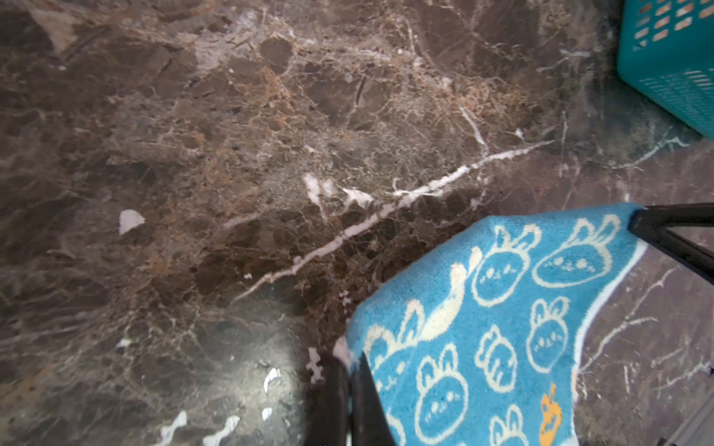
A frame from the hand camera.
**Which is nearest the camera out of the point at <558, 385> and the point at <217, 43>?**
The point at <217, 43>.

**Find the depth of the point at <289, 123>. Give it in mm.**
135 millimetres.

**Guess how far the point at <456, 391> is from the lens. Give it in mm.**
185 millimetres.

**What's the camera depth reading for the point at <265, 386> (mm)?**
137 millimetres.

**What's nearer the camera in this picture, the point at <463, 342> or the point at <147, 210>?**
The point at <147, 210>.

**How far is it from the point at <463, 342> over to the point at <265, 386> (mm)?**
139 millimetres.

